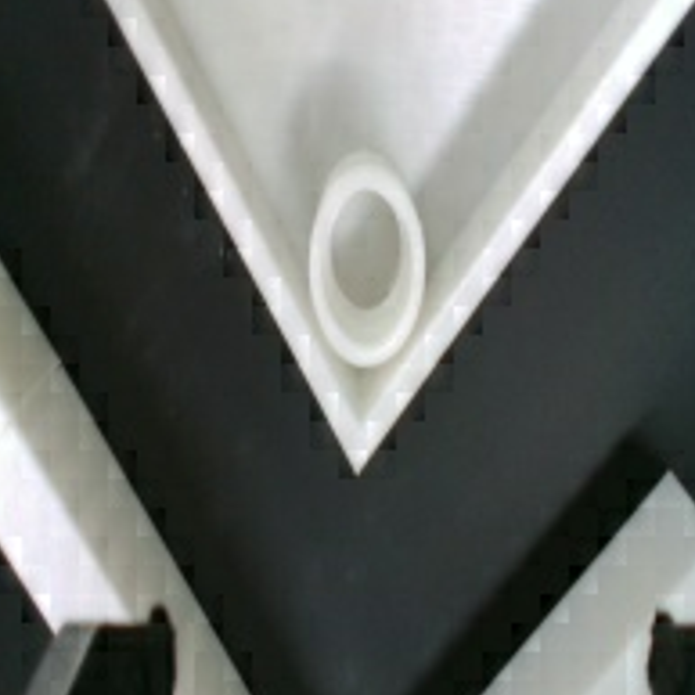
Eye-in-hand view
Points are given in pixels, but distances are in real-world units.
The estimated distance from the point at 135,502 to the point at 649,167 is 0.181 m.
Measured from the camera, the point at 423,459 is 0.198 m away.
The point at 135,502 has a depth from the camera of 0.194 m.
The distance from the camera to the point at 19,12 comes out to 0.174 m.
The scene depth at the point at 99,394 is 0.195 m.
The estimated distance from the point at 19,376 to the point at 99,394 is 0.024 m.
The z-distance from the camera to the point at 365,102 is 0.178 m.
